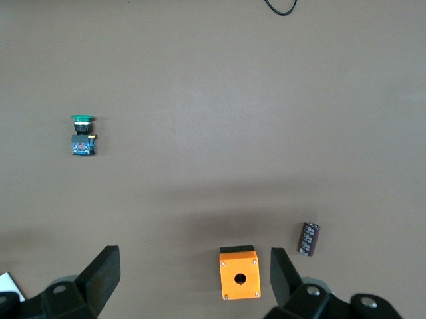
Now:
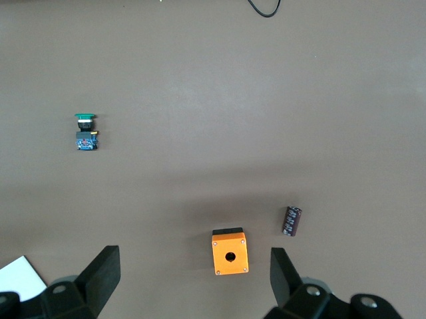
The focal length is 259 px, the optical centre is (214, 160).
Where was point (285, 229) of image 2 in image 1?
[301, 248]
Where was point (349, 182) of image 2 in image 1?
[373, 196]
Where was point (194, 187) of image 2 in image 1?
[200, 199]
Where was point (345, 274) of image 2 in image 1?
hidden
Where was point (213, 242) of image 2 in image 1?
[221, 261]
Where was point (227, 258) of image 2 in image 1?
[236, 281]
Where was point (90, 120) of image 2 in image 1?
[88, 122]
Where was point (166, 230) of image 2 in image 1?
[167, 247]
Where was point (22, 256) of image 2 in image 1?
[5, 273]
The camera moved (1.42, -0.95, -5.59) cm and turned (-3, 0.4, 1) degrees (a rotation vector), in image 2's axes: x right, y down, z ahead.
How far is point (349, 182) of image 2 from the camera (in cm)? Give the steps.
In image 1: (373, 196)
Lens distortion: small
Corrected for the turn = (373, 196) rotated by (3, -0.4, -1) degrees = (370, 179)
Disparity in x = 370 − 349 = 21 px
Pixels from centre = 370 − 214 = 156 px
Depth = (focal length × move right − pixels from centre × move ahead) ÷ disparity = (259 × 1.42 − 156 × (-5.59)) ÷ 21 = (367.78 − (-872.04)) ÷ 21 = 1239.82 ÷ 21 = 59.0 cm
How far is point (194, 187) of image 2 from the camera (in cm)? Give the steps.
In image 1: (200, 199)
Lens distortion: small
Corrected for the turn = (200, 199) rotated by (3, -0.4, -1) degrees = (199, 185)
Disparity in x = 199 − 194 = 5 px, too small to triangulate
Depth by eye ≈ 59.1 cm
